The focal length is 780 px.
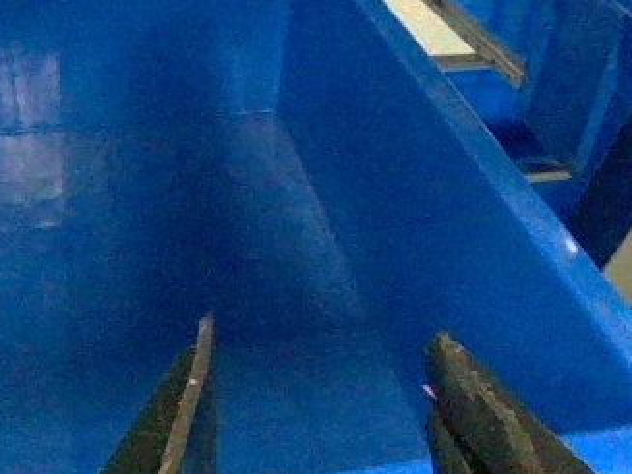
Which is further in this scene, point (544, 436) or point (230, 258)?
point (230, 258)

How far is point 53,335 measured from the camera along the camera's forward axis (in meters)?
0.479

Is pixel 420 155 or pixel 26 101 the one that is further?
pixel 26 101

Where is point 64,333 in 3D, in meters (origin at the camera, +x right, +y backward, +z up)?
(-0.159, -0.481, -0.061)

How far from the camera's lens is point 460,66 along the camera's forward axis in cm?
91.5

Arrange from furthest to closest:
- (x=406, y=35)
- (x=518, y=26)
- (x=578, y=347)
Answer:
(x=518, y=26) → (x=406, y=35) → (x=578, y=347)

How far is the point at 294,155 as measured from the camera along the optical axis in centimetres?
63.7

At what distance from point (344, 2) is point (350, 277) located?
0.607 ft

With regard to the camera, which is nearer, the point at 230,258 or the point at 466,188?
the point at 466,188

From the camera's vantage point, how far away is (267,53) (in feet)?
2.104

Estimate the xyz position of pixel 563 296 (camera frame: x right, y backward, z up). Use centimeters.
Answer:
(9.4, -30.8, -2.3)

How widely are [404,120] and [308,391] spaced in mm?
170

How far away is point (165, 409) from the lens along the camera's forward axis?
3.28 inches

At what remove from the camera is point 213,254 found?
0.549 metres

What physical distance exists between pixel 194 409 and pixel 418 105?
13.61 inches

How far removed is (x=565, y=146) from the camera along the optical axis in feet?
2.177

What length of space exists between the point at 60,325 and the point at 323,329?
169 millimetres

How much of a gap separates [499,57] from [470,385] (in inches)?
33.15

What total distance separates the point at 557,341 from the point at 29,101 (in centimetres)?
47.0

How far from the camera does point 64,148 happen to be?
61.9 cm

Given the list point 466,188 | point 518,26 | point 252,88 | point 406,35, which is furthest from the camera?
point 518,26

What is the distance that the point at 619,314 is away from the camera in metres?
0.294

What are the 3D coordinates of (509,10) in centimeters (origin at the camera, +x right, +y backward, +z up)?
(20.5, -83.2, 24.2)
